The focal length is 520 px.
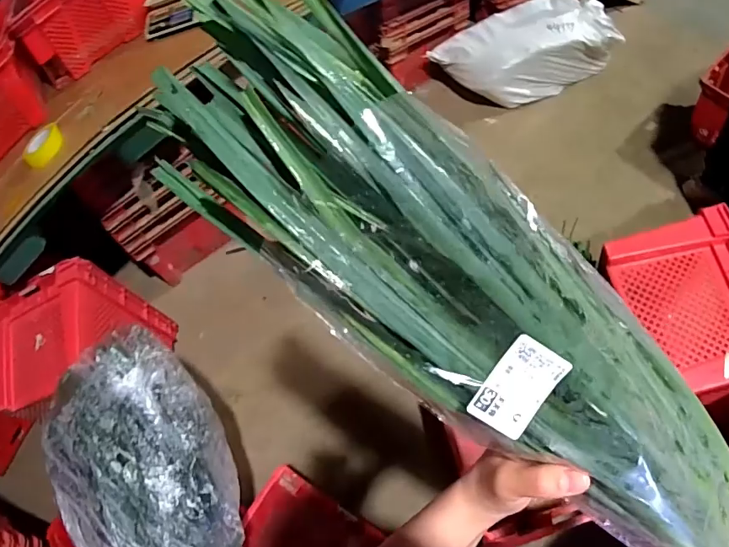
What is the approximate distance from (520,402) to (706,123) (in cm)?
219.6

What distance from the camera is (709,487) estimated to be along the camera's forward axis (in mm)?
257

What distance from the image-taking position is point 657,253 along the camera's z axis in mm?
1022

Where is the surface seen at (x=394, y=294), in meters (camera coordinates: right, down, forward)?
(0.014, 0.010, 0.244)

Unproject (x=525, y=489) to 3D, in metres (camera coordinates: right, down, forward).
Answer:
(0.084, 0.118, 0.256)

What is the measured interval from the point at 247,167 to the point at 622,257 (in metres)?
1.009

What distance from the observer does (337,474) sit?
148.2cm

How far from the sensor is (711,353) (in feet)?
2.882

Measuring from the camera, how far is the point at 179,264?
73.04 inches

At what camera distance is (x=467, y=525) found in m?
0.313

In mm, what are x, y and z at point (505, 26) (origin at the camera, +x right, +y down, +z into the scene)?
(507, -1043, 1932)

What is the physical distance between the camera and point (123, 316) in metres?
1.430

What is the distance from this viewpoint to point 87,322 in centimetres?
123.0

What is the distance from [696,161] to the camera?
1.761 metres
